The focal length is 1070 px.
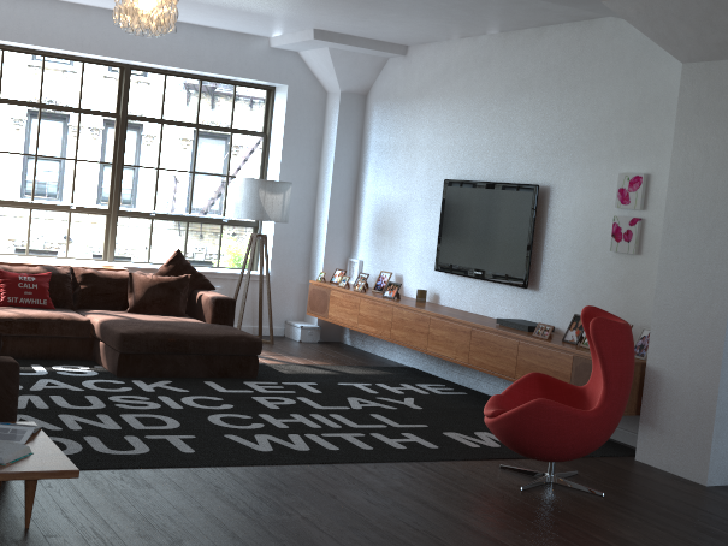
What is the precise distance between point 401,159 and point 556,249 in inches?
98.6

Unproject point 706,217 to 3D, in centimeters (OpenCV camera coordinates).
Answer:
(208, -34, 649)

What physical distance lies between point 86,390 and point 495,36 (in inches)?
175

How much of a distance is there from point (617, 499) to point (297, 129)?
19.9ft

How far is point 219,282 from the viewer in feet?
34.9

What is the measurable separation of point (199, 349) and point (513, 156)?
9.71 feet

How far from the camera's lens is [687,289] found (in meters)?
6.59

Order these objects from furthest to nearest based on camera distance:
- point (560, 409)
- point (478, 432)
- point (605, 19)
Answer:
point (605, 19), point (478, 432), point (560, 409)

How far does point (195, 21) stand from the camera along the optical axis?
392 inches

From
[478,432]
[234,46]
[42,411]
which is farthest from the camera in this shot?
[234,46]

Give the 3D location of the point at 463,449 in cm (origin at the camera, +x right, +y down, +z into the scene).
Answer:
(62, 109, 666)

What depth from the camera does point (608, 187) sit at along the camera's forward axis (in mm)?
7692

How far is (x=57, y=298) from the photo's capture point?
8810 mm

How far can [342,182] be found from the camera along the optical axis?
1084cm

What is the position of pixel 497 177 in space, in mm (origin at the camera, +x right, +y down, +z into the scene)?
(1106, -793, 8849)

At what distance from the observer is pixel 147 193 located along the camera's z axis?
414 inches

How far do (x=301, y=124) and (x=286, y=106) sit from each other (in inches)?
9.5

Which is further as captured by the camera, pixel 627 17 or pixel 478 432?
pixel 478 432

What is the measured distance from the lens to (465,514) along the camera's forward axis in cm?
526

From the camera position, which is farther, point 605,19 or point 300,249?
point 300,249

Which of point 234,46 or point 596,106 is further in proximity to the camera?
point 234,46

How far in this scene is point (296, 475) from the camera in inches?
222

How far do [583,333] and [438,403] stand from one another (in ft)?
4.21
